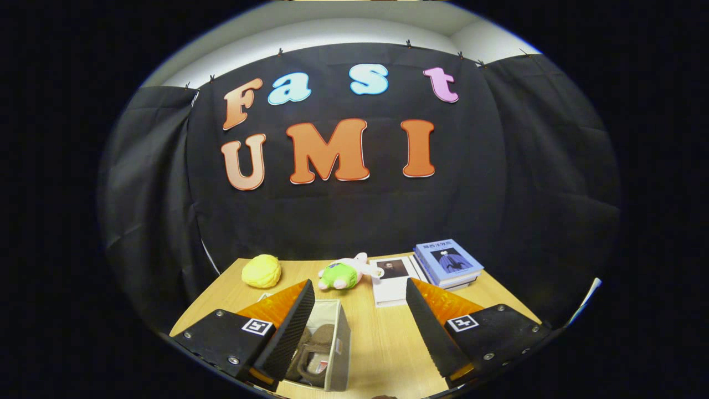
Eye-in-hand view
<question>Next: the spot at pixel [475, 316] or the spot at pixel [467, 284], which is closer to the camera?</question>
<answer>the spot at pixel [475, 316]</answer>
<question>Tell me the distance between the spot at pixel [392, 305] and the spot at pixel [382, 312]. [cm]</question>
<answer>4 cm</answer>
<question>Depth of the spot at pixel [433, 97] from the viewer in cm?</question>
<answer>69 cm</answer>
